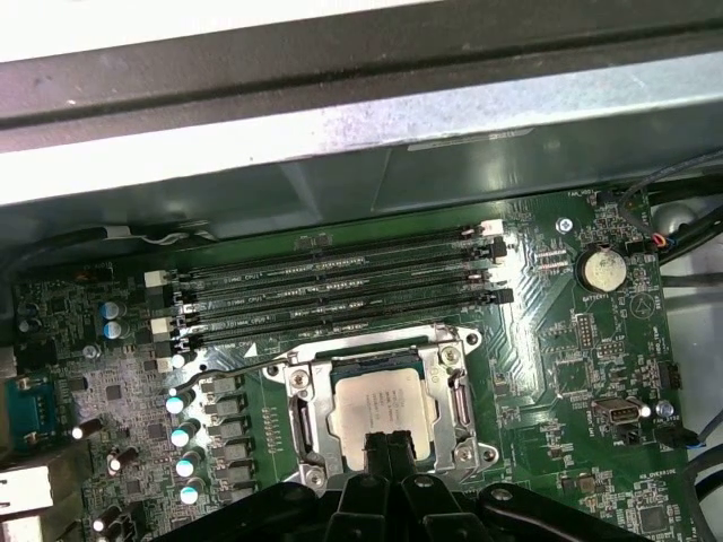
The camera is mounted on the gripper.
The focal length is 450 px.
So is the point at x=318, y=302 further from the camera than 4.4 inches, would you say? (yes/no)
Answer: Yes
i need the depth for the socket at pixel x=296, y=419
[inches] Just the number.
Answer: 8.1
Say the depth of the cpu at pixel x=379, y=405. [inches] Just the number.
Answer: 8.0
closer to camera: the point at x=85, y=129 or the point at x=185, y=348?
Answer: point at x=85, y=129
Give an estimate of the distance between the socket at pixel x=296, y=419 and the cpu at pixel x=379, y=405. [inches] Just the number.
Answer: 1.5
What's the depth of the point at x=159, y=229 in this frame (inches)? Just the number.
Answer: 7.1
